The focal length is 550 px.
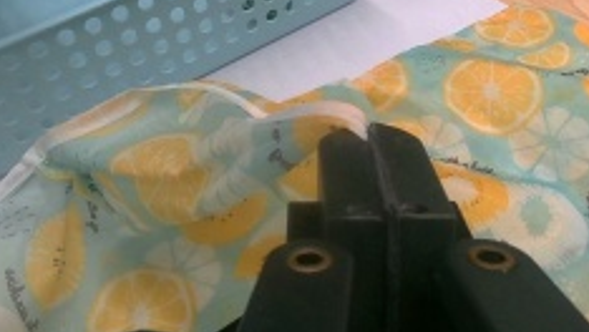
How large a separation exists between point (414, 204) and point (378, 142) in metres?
0.03

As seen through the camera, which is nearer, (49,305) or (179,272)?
(49,305)

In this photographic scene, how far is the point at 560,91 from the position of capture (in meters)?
0.28

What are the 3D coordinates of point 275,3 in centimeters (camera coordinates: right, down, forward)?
(-1.2, -10.3, 34.1)

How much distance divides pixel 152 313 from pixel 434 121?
0.17 meters

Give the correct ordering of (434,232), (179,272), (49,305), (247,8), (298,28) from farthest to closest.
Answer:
(298,28) > (247,8) > (179,272) > (49,305) > (434,232)

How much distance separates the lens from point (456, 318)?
6.8 cm

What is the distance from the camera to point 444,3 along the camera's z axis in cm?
37.9

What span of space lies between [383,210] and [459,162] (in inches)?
8.45

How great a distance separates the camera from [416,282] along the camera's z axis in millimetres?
80

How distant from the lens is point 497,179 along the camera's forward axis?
0.880ft

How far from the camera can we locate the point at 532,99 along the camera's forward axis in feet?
0.94

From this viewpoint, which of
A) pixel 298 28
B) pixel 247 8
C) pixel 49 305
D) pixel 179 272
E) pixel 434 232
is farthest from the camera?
pixel 298 28

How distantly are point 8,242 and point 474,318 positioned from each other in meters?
0.21

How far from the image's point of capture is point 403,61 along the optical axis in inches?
12.47

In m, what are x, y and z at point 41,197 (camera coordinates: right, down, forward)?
(-0.099, 0.012, 0.220)

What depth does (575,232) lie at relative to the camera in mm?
244

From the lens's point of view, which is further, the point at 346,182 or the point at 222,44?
the point at 222,44

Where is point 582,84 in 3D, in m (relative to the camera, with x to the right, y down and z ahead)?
(0.157, -0.045, 0.289)

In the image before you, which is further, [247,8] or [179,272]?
[247,8]

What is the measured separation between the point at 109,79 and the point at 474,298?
0.28 m

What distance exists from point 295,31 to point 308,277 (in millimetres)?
321

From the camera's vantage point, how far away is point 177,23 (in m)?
0.31
